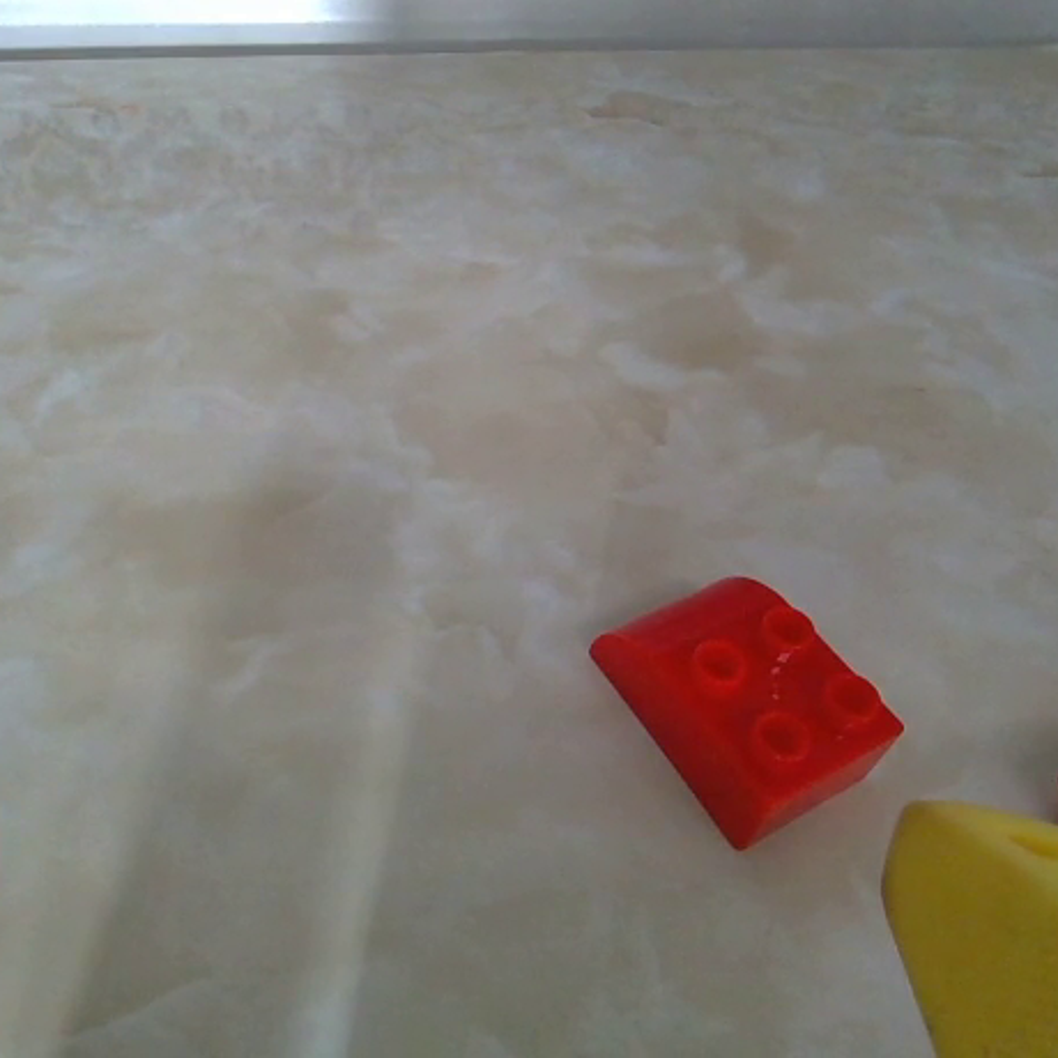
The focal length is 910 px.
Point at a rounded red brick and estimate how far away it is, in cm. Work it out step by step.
Pixel: (748, 707)
Opposite edges: (667, 755), (822, 639)
Size in pixels = √((822 - 667)² + (755 - 639)²) = 194 px
True size ≈ 3.5 cm
Depth = focal length · true size / size in pixels = 910 · 3.5 / 194 = 16.4 cm
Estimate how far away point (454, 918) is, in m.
0.152
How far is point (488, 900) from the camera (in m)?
0.154
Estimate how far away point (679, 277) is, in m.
0.279
